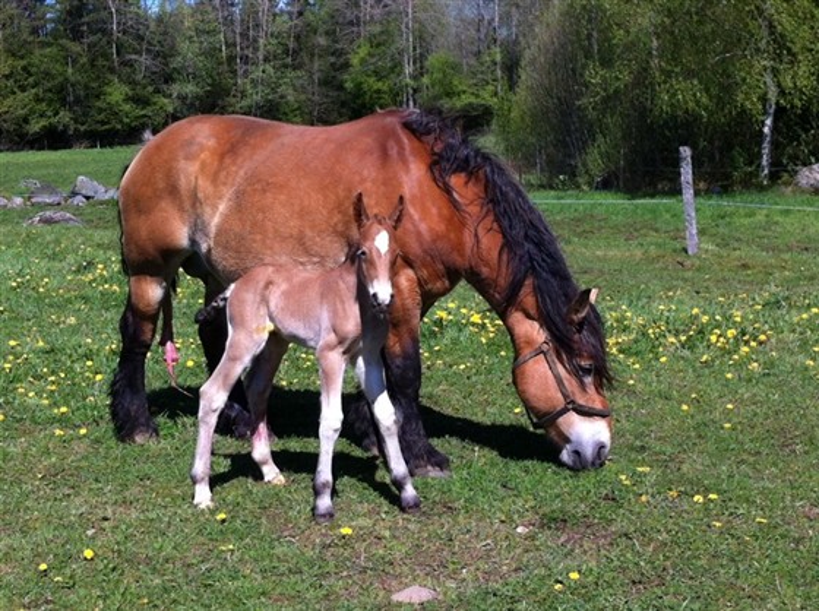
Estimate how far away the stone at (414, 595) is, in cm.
469.9
